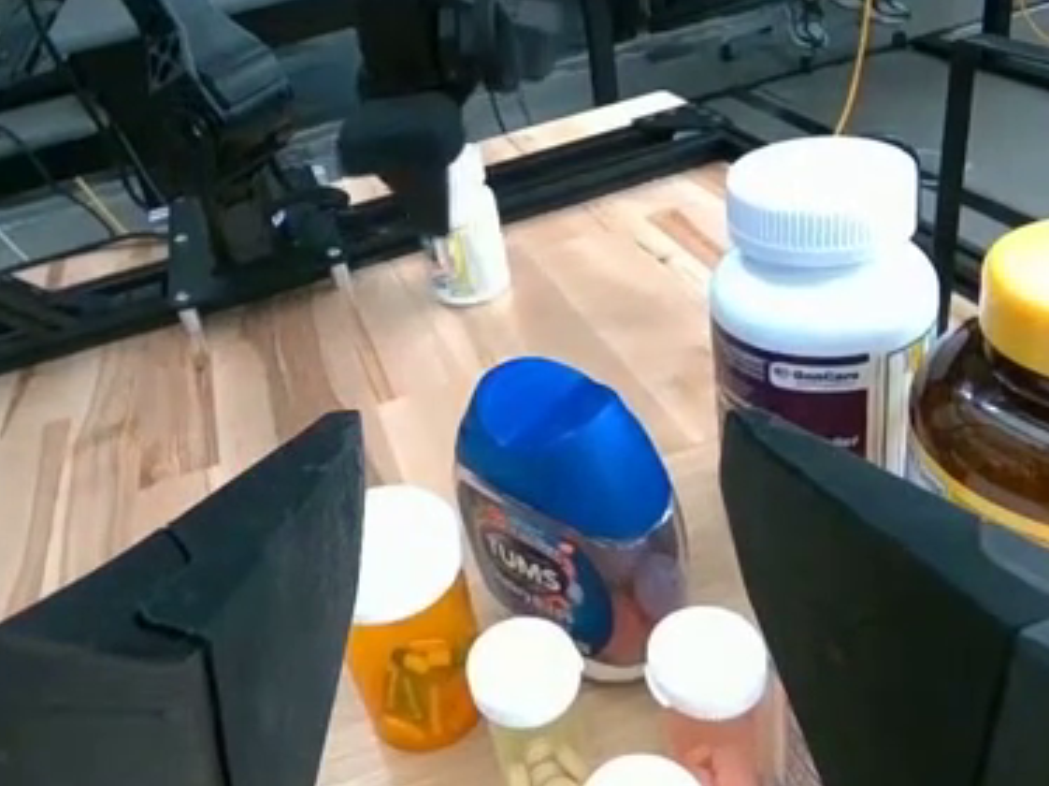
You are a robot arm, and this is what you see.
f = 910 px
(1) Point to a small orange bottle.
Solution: column 410, row 624
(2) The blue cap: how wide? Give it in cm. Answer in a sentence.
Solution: A gripper closing on the blue cap needs an opening of about 3.7 cm.
